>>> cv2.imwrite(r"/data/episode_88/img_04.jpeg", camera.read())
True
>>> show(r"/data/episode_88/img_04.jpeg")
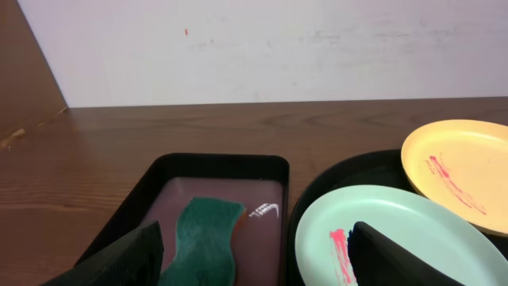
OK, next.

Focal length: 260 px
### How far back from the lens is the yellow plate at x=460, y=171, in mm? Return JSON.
{"result_mm": 329}

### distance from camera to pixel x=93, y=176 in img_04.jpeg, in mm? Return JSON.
{"result_mm": 409}

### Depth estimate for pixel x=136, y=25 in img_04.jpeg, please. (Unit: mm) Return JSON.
{"result_mm": 541}

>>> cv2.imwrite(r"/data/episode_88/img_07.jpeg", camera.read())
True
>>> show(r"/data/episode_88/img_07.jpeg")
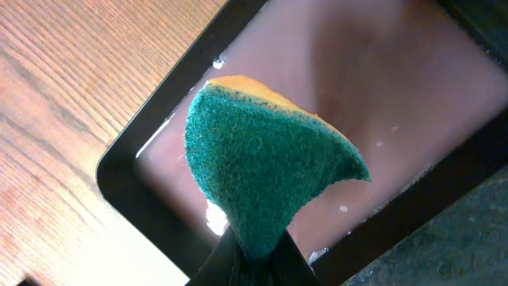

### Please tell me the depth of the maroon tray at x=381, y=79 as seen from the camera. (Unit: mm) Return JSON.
{"result_mm": 185}

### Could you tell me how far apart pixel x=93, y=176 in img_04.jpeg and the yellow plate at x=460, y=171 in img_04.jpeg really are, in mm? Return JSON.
{"result_mm": 530}

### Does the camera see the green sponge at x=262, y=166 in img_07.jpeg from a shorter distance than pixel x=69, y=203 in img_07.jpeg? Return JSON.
{"result": true}

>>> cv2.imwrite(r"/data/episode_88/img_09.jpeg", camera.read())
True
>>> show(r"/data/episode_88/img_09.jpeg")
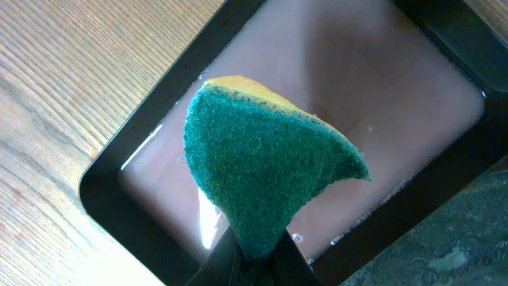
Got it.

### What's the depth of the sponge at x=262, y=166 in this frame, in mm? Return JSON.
{"result_mm": 67}

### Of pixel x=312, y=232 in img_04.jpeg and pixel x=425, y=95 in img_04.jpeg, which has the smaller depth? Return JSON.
{"result": "pixel x=312, y=232 in img_04.jpeg"}

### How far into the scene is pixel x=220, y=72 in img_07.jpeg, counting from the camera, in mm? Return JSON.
{"result_mm": 200}

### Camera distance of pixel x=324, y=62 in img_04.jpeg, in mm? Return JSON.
{"result_mm": 550}

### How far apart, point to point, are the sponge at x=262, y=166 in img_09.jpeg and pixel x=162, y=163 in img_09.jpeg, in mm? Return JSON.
{"result_mm": 172}

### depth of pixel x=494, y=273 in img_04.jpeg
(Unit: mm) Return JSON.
{"result_mm": 225}

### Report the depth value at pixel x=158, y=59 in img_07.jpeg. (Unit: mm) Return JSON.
{"result_mm": 210}

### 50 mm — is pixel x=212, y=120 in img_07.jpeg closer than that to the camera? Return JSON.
{"result": false}

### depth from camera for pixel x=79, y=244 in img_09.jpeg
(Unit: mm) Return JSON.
{"result_mm": 249}

